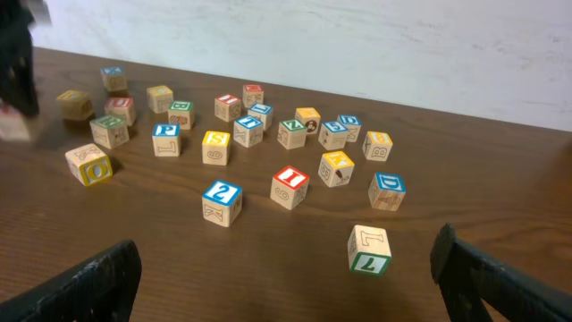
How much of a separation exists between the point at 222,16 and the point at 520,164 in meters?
0.57

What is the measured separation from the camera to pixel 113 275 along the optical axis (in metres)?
0.08

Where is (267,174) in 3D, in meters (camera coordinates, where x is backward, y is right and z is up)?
(-0.360, -0.019, -0.019)

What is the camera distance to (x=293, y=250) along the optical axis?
0.903 feet

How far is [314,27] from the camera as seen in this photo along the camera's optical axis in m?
0.53

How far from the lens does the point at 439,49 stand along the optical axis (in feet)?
1.73

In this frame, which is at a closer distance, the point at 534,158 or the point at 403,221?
the point at 403,221

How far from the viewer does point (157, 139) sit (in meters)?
0.35

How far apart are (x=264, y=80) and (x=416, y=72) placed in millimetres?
297

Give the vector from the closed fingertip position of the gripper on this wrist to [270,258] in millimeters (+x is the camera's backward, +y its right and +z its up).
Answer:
(-171, -12, -55)

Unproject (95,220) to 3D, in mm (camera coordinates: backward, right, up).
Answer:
(-274, -179, -58)

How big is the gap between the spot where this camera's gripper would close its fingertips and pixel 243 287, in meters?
0.16

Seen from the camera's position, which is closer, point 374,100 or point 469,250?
point 469,250

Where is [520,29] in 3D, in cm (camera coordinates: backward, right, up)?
(-49.5, 40.9, 22.4)

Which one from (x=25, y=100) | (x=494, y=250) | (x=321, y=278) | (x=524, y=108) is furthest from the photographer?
(x=524, y=108)

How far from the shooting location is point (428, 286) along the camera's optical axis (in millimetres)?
262

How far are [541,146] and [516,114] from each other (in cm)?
9.0

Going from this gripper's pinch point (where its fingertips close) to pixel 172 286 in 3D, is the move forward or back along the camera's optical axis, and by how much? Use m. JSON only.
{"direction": "forward", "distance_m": 0.137}

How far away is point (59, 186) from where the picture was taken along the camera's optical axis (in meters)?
0.30

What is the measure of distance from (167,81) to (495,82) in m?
0.62

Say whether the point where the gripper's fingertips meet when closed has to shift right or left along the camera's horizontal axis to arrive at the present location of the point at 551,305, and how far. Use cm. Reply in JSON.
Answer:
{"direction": "right", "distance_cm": 5.3}

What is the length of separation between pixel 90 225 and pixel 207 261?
11.7 cm

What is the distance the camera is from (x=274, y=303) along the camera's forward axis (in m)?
0.23

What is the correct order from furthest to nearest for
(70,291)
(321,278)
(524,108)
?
(524,108) → (321,278) → (70,291)

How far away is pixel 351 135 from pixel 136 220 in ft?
1.00

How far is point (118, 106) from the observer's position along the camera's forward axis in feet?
1.27
